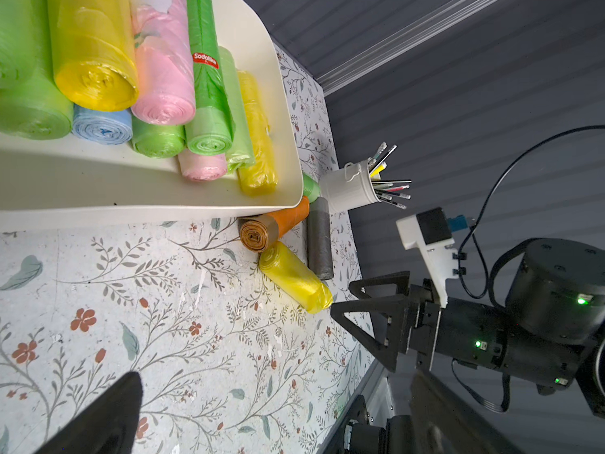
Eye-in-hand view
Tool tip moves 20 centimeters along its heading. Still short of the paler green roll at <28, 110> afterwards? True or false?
false
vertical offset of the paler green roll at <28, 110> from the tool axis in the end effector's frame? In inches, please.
2.9 inches up
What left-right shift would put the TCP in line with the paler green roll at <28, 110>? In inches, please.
6.0 inches to the left
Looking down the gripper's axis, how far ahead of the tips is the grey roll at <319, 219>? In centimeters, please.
around 40.3 centimeters
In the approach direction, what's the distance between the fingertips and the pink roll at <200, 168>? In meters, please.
around 0.220 meters
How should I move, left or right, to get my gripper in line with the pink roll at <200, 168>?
left
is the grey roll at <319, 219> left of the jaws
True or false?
false
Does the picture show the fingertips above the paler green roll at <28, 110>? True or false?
false
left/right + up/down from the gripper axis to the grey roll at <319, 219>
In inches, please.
3.4 inches to the right, 4.9 inches down
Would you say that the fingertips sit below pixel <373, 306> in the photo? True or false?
true
